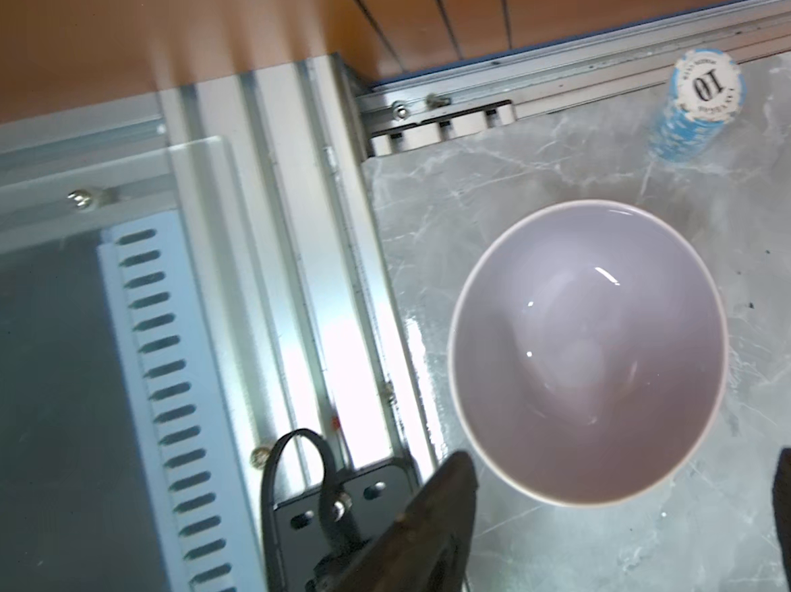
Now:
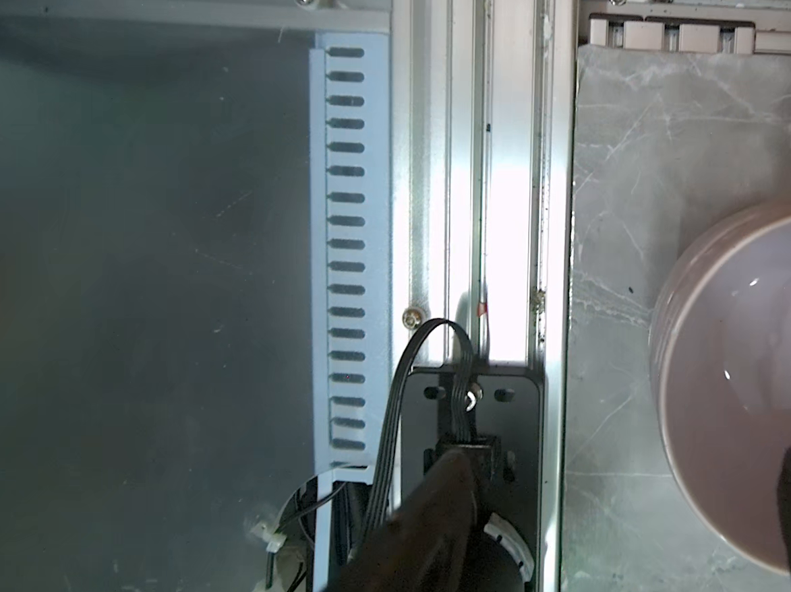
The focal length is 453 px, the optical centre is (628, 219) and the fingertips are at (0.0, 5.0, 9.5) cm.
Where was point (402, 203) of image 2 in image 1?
[226, 352]
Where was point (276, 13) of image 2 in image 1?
[53, 225]
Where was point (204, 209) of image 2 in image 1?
[3, 439]
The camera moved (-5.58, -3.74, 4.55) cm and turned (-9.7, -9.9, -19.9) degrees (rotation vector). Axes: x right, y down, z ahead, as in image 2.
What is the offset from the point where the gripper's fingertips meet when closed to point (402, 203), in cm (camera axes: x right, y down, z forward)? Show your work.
In image 1: (226, 352)
Lens distortion: small
Without the rotation = (226, 352) rotated by (9.7, 9.9, 19.9) degrees = (345, 150)
Shift in x = 345 − 402 = -57 px
Pixels from centre = 345 − 628 = -283 px
Depth = (focal length × move right − pixels from centre × move ahead) / shift = (453 × (-5.58) − (-283) × 4.55) / (-57) = (-2527.74 − (-1287.65)) / (-57) = -1240.09 / (-57) = 21.8 cm
Right of the camera = (x − centre x) × depth / focal length = (402 − 628) × 21.8 / 453 = -10.9 cm
Down from the camera = (y − centre y) × depth / focal length = (203 − 219) × 21.8 / 453 = -0.8 cm
From the fingertips = (right, down, depth) − fingertips = (-10.9, -0.8, 21.8) − (0.0, 5.0, 9.5) = (-10.9, -5.8, 12.3) cm
Is that point where the fingertips would close? no
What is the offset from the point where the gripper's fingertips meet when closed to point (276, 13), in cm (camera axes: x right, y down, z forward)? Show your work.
In image 1: (53, 225)
Lens distortion: small
Without the rotation = (53, 225) rotated by (9.7, 9.9, 19.9) degrees = (241, -5)
Shift in x = 241 − 276 = -35 px
Pixels from centre = 241 − 628 = -387 px
Depth = (focal length × move right − pixels from centre × move ahead) / shift = (453 × (-5.58) − (-387) × 4.55) / (-35) = (-2527.74 − (-1760.85)) / (-35) = -766.89 / (-35) = 21.9 cm
Right of the camera ≈ -17.0 cm
Down from the camera ≈ -9.4 cm
From the fingertips = (right, down, depth) − fingertips = (-17.0, -9.4, 21.9) − (0.0, 5.0, 9.5) = (-17.0, -14.4, 12.4) cm
Is that point where the fingertips would close? no
